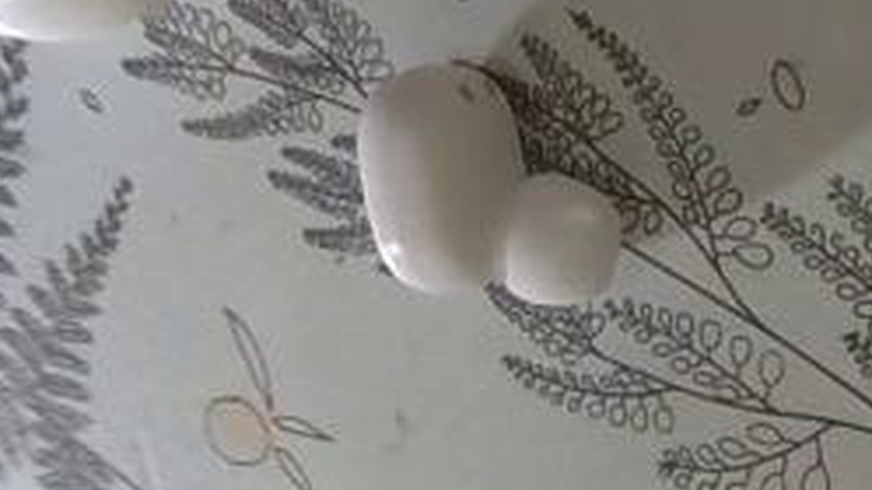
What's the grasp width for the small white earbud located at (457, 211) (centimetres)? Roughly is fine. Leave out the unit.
2
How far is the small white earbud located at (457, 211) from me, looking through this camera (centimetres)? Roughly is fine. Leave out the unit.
12
